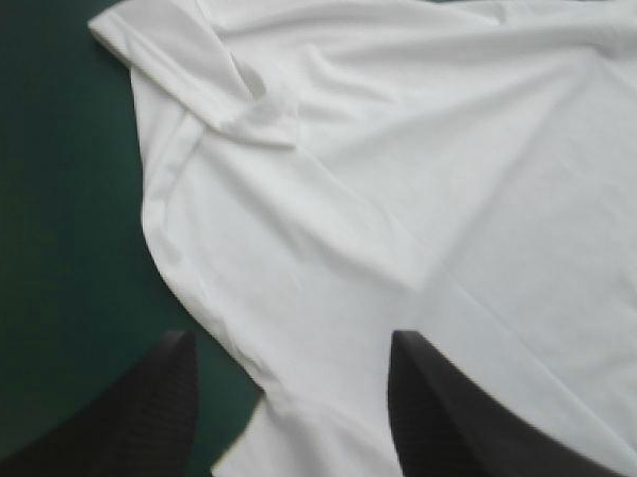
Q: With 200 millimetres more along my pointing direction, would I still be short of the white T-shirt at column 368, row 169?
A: yes
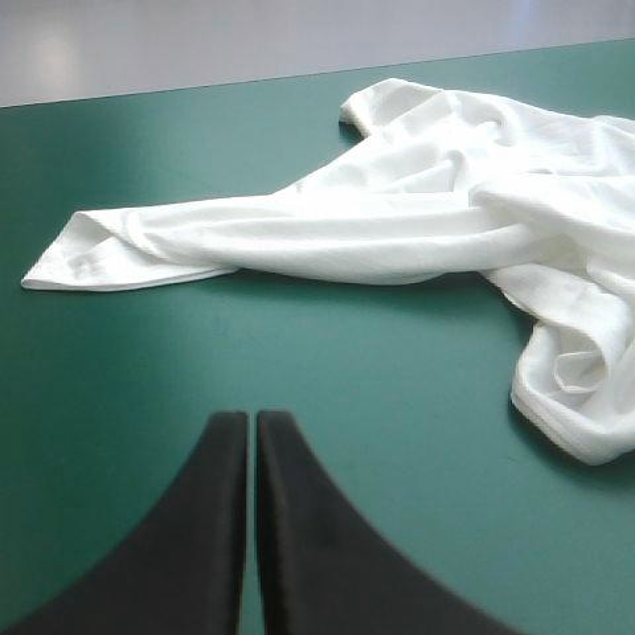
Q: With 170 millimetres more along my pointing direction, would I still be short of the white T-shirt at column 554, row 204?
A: yes
